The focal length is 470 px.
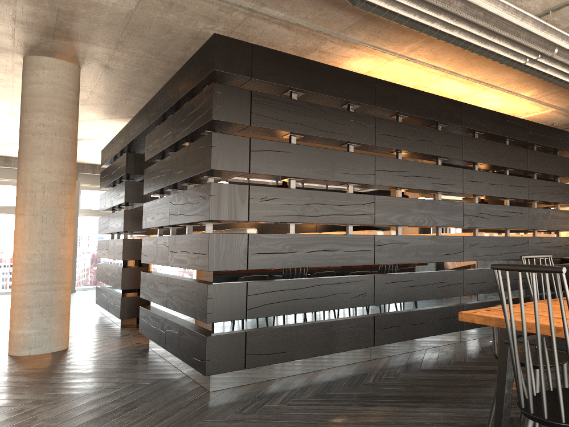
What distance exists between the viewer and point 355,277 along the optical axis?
442 centimetres

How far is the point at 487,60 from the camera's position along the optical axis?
4.74 m

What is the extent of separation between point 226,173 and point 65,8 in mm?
2028

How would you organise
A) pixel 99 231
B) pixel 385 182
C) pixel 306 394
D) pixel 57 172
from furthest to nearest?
pixel 99 231, pixel 57 172, pixel 385 182, pixel 306 394

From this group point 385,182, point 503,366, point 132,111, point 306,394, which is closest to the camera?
point 503,366

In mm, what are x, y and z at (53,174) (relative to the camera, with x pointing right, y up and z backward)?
(-2305, 406, -5980)

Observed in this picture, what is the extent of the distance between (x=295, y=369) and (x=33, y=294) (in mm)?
3072

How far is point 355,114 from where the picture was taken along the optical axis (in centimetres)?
451

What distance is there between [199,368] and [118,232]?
4.23 m

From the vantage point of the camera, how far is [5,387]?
4.56 m

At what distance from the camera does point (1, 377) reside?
4.93 m

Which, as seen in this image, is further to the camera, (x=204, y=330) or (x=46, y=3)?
(x=46, y=3)

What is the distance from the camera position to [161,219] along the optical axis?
5321 millimetres

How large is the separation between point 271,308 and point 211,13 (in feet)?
8.46

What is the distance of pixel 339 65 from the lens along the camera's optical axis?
212 inches

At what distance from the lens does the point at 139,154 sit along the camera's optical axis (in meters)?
7.38

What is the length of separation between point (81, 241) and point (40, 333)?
27.7ft

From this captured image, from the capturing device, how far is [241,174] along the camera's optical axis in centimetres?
418

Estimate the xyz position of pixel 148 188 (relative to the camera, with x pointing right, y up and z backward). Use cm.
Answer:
(-141, 27, -592)

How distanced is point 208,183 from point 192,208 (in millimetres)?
442

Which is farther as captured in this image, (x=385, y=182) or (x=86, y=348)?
(x=86, y=348)

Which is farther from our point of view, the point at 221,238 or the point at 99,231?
the point at 99,231

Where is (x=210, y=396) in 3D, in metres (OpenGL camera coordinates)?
(-0.50, -1.34, -3.80)
